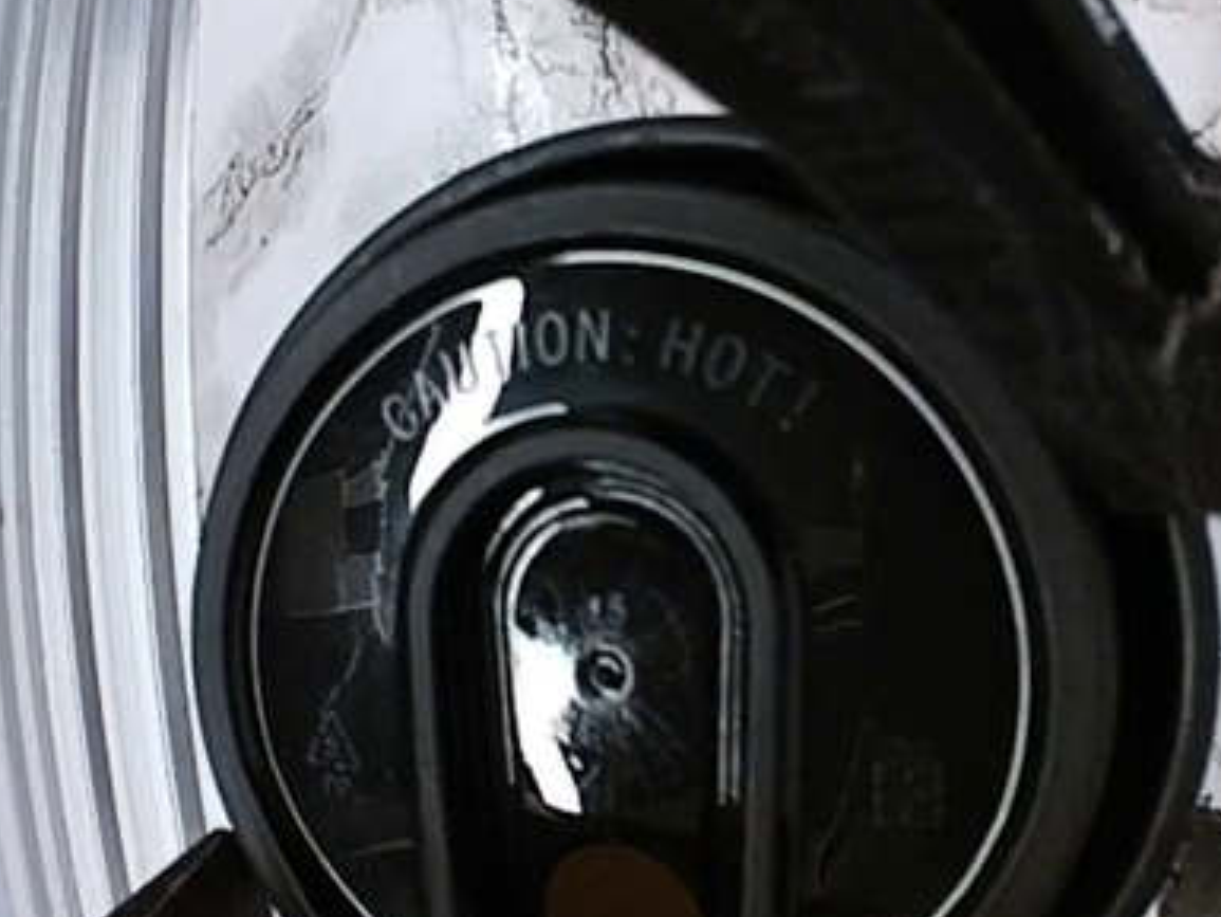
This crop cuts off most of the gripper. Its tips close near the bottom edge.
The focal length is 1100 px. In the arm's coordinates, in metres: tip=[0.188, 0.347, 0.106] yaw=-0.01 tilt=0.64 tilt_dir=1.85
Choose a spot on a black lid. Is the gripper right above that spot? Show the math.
Black lid: at (645, 677)
Where the gripper would land: (721, 902)
Error right in the image: about 0.000 m
Error up in the image: about 0.025 m
Image right, in the arm's axes = (cos(yaw), sin(yaw)) = (cos(-0.01), sin(-0.01)) = (1.000, -0.010)
Image up, in the arm's axes = (-sin(yaw), cos(yaw)) = (0.010, 1.000)
Move = error right * image right + error up * image up = 0.000 * (1.000, -0.010) + 0.025 * (0.010, 1.000) = (0.000, 0.025) m
New position = tip + move = (0.188, 0.347) + (0.000, 0.025) = (0.188, 0.372) m
Length of the move = sqrt(0.000^2 + 0.025^2) = 0.025 m
Lined up (within 0.02 m)? 0.025 >= 0.02, so no
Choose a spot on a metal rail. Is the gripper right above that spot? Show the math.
Metal rail: at (42, 391)
Where the gripper would land: (721, 902)
Error right in the image: about -0.193 m
Error up in the image: about 0.064 m
Image right, in the arm's axes = (cos(yaw), sin(yaw)) = (cos(-0.01), sin(-0.01)) = (1.000, -0.010)
Image up, in the arm's axes = (-sin(yaw), cos(yaw)) = (0.010, 1.000)
Move = error right * image right + error up * image up = -0.193 * (1.000, -0.010) + 0.064 * (0.010, 1.000) = (-0.192, 0.066) m
New position = tip + move = (0.188, 0.347) + (-0.192, 0.066) = (-0.004, 0.413) m
Length of the move = sqrt((-0.192)^2 + 0.066^2) = 0.203 m
Lined up (within 0.02 m)? 0.203 >= 0.02, so no
